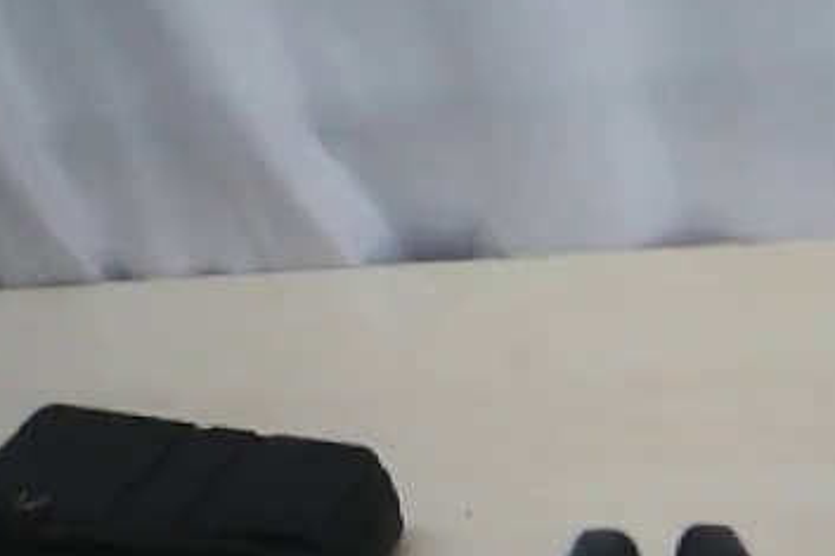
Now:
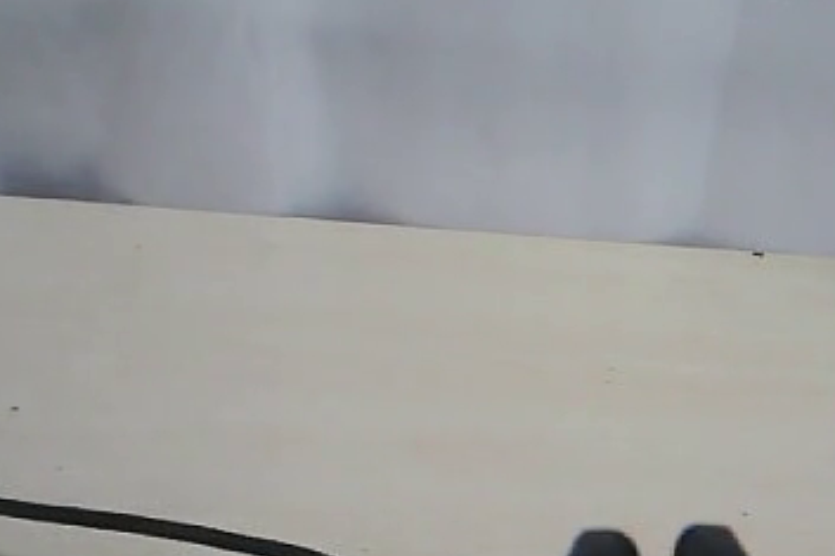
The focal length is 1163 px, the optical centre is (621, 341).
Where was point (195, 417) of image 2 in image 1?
[606, 505]
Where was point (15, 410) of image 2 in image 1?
[466, 512]
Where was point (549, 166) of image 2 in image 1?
out of view
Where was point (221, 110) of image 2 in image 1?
[571, 166]
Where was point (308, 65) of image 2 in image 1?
[642, 116]
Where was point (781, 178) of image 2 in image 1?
out of view
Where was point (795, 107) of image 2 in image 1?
out of view
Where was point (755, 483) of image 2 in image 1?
out of view
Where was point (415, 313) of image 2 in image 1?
[774, 355]
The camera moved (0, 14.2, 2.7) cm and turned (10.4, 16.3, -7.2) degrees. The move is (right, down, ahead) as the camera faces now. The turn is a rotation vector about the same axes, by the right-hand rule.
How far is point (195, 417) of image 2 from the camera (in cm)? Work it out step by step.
Same point in image 1: (606, 505)
Lens distortion: small
With the camera's turn undone = (606, 505) rotated by (-10.4, -16.3, 7.2) degrees = (219, 718)
Shift in y = 718 - 417 = 301 px
Pixels from centre = 718 - 341 = 377 px
Depth = (focal length · move down - pixels from centre · move ahead) / shift = (1163 · 14.2 - 377 · 2.7) / 301 = (16514.6 - 1017.9) / 301 = 15496.7 / 301 = 51.5 cm
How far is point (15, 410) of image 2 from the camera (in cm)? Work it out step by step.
Same point in image 1: (466, 512)
Lens distortion: small
With the camera's turn undone = (466, 512) rotated by (-10.4, -16.3, 7.2) degrees = (51, 716)
Shift in y = 716 - 410 = 306 px
Pixels from centre = 716 - 341 = 375 px
Depth = (focal length · move down - pixels from centre · move ahead) / shift = (1163 · 14.2 - 375 · 2.7) / 306 = (16514.6 - 1012.5) / 306 = 15502.1 / 306 = 50.7 cm
